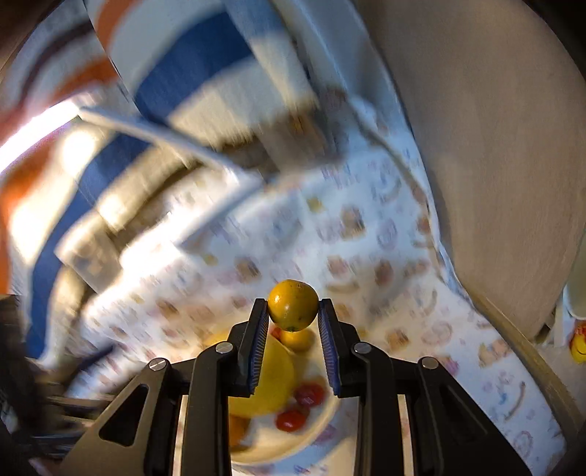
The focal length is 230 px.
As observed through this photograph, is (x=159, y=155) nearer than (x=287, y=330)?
No

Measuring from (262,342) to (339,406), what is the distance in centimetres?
14.4

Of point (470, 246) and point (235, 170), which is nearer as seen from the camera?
point (470, 246)

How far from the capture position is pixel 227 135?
0.586 feet

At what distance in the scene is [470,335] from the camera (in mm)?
161

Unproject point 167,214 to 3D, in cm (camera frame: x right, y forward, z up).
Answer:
(-20.2, 32.0, 5.3)

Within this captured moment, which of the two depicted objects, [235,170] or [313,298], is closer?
[313,298]

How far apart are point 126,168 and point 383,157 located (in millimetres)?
337

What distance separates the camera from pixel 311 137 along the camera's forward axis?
0.692 ft

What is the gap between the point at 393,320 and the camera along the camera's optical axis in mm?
246

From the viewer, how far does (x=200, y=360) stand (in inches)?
2.65

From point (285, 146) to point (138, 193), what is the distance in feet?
0.714

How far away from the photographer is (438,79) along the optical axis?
0.389ft

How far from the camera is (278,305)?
0.112m

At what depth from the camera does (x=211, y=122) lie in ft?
0.553

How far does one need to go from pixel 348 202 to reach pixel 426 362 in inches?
7.62

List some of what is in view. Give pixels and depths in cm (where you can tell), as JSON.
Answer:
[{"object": "apple", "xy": [271, 381], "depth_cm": 15.3}, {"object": "round wooden board", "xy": [494, 128]}, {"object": "plate", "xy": [314, 435], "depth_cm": 12.9}, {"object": "small round yellow-orange fruit", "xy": [292, 304], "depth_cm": 11.1}]

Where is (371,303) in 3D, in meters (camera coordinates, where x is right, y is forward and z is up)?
(0.093, 0.252, -0.068)
